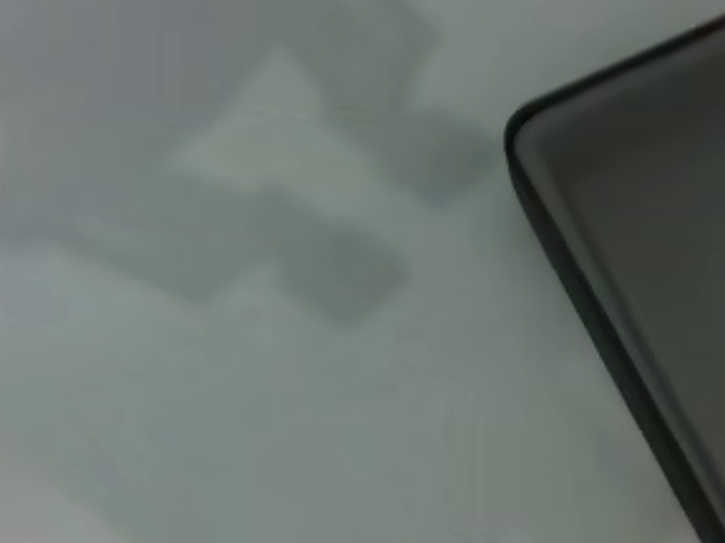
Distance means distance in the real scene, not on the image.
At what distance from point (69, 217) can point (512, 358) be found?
3.51 inches

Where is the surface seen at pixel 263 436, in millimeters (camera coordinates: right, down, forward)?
(-17, 29, 265)

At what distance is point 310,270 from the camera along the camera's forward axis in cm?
27.5

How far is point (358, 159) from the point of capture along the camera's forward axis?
0.28 m

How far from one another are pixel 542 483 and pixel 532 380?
0.02m

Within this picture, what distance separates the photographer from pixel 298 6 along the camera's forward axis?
29.9 cm

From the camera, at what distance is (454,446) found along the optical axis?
0.846ft

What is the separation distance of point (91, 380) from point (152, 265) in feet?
0.08

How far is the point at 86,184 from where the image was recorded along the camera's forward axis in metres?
0.29

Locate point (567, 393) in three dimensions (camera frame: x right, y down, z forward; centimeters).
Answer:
(3.5, 2.1, 25.6)

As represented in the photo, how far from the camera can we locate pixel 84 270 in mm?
284

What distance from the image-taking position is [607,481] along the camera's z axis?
24.9 centimetres

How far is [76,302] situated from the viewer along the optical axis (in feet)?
0.92

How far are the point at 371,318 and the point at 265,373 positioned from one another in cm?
2.1

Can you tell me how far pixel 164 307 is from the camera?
0.28m

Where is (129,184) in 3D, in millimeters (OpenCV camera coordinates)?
(-44, -16, 290)
